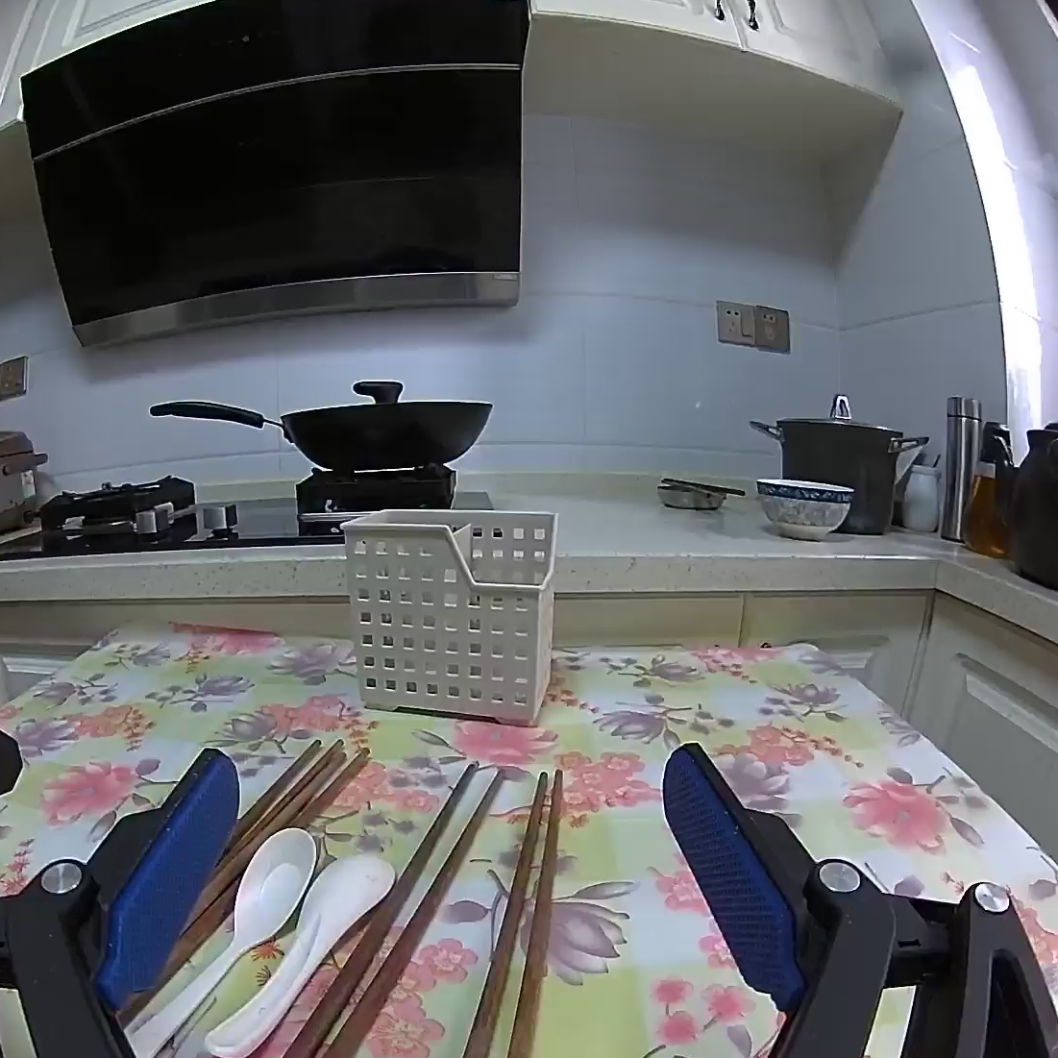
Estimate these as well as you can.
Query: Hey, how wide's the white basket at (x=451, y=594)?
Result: About 15.0 cm.
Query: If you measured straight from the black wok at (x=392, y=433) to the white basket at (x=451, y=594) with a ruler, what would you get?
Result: About 38.4 cm.
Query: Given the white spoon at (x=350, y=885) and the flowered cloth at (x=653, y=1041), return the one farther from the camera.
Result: The white spoon.
